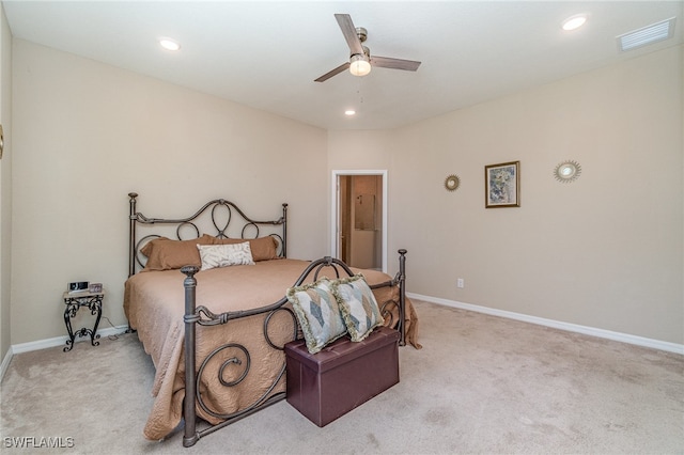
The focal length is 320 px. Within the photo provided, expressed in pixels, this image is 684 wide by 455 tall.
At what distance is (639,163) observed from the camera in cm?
301

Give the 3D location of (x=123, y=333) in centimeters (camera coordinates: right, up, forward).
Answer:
(-219, -107, 322)

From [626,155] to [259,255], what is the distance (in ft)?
13.1

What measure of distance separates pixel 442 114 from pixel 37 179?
15.1 ft

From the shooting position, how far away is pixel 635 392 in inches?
85.4

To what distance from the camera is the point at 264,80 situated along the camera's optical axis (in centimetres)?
350

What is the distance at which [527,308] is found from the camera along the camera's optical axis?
374 centimetres

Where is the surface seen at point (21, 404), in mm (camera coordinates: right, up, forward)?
(-1971, -1089, 1973)

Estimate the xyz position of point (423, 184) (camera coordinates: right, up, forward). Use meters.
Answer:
(1.22, 0.65, 4.80)

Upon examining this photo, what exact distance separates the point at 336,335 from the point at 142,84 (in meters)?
3.31

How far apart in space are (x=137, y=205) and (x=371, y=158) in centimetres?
336

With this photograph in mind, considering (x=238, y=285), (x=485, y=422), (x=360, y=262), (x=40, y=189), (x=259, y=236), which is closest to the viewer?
(x=485, y=422)

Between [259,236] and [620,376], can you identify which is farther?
[259,236]

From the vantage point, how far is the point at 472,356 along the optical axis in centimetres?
276

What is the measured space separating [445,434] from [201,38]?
3369 mm

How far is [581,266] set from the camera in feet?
11.0

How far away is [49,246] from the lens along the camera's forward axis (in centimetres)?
288

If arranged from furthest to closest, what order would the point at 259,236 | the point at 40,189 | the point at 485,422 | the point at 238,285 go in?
the point at 259,236, the point at 40,189, the point at 238,285, the point at 485,422

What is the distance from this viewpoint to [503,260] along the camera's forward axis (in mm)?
3953

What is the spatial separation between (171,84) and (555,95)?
13.9 feet

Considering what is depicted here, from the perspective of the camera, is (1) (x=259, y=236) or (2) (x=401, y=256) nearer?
(2) (x=401, y=256)

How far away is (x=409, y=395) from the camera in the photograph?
212cm
